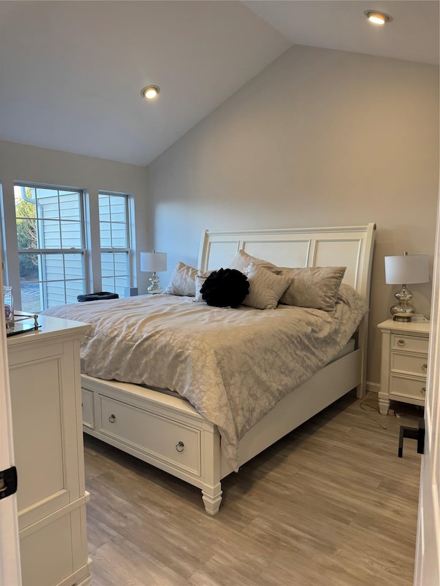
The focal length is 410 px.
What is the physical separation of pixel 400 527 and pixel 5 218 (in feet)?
12.9

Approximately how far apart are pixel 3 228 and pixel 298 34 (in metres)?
3.20

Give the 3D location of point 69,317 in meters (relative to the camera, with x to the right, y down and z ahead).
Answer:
(-1.07, 0.17, 2.93)

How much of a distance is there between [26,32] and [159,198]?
2.46 m

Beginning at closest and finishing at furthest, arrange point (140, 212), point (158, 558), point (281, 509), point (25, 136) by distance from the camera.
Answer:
point (158, 558)
point (281, 509)
point (25, 136)
point (140, 212)

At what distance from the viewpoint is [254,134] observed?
4.30m

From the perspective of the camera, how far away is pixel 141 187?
17.4 ft

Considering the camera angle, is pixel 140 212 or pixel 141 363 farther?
pixel 140 212

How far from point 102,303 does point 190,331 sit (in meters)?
1.40

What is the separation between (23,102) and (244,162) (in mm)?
2144

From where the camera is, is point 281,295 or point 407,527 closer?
point 407,527

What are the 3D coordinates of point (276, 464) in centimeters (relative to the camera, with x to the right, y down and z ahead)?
(34, 104, 249)

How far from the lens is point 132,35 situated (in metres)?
3.31

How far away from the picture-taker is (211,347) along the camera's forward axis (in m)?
2.09

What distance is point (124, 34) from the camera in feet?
10.8

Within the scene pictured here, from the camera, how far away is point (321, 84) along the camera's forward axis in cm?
377

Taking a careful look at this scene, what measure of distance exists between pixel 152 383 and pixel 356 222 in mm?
2385

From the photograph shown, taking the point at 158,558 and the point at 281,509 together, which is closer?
the point at 158,558

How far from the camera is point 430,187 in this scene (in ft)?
10.7

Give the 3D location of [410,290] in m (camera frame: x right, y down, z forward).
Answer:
(1.57, -0.02, 3.39)

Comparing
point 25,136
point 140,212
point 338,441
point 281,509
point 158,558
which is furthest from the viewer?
point 140,212

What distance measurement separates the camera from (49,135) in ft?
13.3

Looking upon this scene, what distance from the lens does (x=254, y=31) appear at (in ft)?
11.9
